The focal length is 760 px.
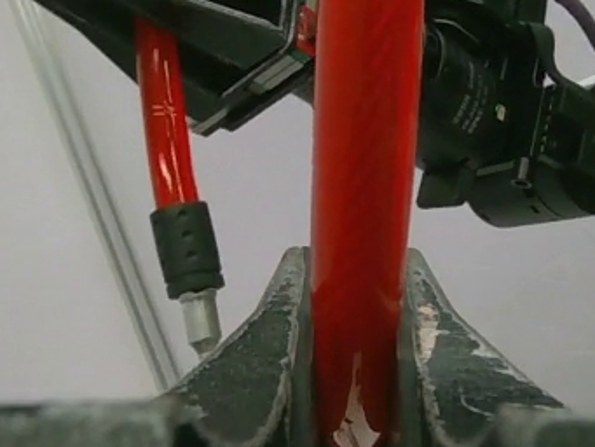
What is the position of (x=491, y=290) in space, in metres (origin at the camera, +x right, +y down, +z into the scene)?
(0.224, 0.077, 0.859)

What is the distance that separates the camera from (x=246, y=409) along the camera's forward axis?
76 mm

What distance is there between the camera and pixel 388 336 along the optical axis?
0.339ft

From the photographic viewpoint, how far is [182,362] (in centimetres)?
108.3

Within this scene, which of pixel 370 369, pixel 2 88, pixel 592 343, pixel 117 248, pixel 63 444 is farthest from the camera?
pixel 117 248

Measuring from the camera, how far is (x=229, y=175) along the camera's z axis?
0.981m

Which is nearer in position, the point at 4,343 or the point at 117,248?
the point at 4,343

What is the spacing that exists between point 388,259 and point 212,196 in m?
0.906

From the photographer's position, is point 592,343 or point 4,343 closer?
point 592,343

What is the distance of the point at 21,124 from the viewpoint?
39.38 inches

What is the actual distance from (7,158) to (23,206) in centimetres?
6.4

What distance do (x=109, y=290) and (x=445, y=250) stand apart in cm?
46.4

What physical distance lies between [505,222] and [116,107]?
758mm

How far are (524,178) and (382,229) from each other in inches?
9.75

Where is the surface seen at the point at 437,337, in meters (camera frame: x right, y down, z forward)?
(0.018, 0.015, 0.096)

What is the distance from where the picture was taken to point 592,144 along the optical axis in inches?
12.83

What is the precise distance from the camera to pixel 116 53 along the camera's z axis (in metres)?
0.254

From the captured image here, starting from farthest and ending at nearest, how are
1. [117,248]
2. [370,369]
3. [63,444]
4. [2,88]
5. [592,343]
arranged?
1. [117,248]
2. [2,88]
3. [592,343]
4. [370,369]
5. [63,444]

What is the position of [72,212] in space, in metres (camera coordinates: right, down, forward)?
(-0.295, -0.017, 1.034)

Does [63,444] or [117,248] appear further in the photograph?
[117,248]

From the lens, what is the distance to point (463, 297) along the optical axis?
877 mm

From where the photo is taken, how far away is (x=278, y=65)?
250 millimetres

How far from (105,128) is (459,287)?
0.521 m
